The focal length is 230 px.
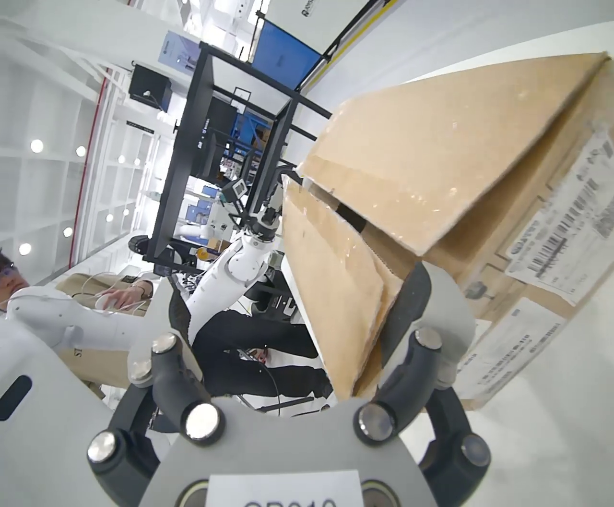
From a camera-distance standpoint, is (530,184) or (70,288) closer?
(530,184)

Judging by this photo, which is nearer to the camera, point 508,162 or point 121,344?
point 508,162

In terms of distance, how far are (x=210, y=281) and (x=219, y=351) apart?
1.750 ft

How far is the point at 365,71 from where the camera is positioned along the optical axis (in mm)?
2052

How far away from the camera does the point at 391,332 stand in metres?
0.093

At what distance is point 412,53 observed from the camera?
4.920 feet

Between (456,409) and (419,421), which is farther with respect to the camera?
(419,421)

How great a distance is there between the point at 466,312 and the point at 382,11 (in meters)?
3.195

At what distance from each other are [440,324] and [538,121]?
4.28 inches

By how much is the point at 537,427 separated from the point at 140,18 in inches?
180.56

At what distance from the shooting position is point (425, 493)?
47 mm

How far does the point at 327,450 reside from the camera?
0.174 ft

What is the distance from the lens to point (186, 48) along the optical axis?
2.904 meters

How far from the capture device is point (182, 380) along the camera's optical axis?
70 mm

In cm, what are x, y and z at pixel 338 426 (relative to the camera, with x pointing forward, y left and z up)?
(5.7, -1.0, -4.2)

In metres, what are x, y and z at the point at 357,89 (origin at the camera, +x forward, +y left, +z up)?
(2.089, -0.563, 1.576)

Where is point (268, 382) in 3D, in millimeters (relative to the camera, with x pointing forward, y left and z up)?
(1008, 125, -540)

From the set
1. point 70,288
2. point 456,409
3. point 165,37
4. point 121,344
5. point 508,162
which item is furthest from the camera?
point 165,37

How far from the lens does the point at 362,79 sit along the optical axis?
2.066 m

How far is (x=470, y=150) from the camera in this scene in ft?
0.387

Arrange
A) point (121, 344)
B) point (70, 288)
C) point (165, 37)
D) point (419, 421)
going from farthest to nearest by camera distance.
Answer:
point (165, 37) > point (70, 288) > point (121, 344) > point (419, 421)

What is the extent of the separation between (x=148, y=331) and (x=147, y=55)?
4287mm

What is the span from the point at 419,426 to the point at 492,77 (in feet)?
1.153
